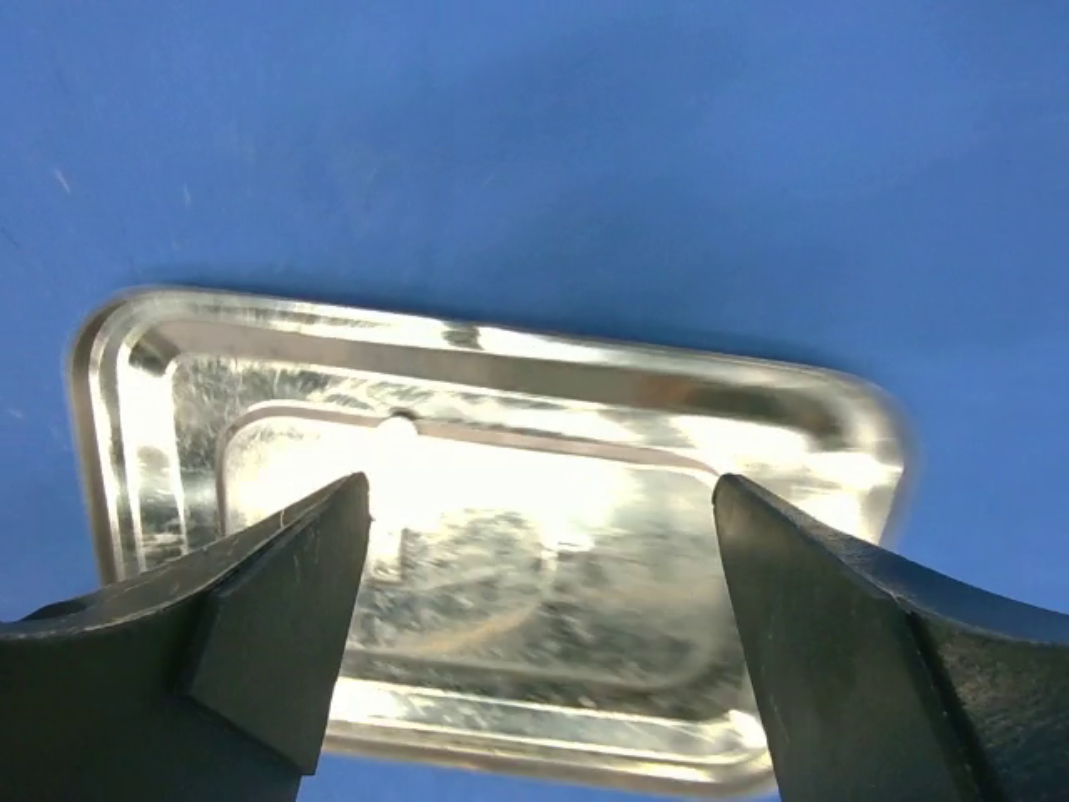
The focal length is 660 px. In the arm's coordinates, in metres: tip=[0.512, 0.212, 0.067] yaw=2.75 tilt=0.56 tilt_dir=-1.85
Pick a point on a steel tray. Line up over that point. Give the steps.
Steel tray: pixel (501, 356)
Where the gripper would land: (554, 421)
Error right in the image ≈ -0.016 m
Error up in the image ≈ 0.020 m
Image right, in the arm's axes = (cos(yaw), sin(yaw)) = (cos(2.75), sin(2.75)) = (-0.924, 0.382)
Image up, in the arm's axes = (-sin(yaw), cos(yaw)) = (-0.382, -0.924)
Move = error right × image right + error up × image up = -0.016 × (-0.924, 0.382) + 0.020 × (-0.382, -0.924) = (0.007, -0.025) m
Target = tip + move = (0.512, 0.212) + (0.007, -0.025) = (0.519, 0.187) m
Distance to move = √(0.007² + (-0.025)²) = 0.026 m
Lined up before the move (within 0.02 m)? 0.026 ≥ 0.02, so no
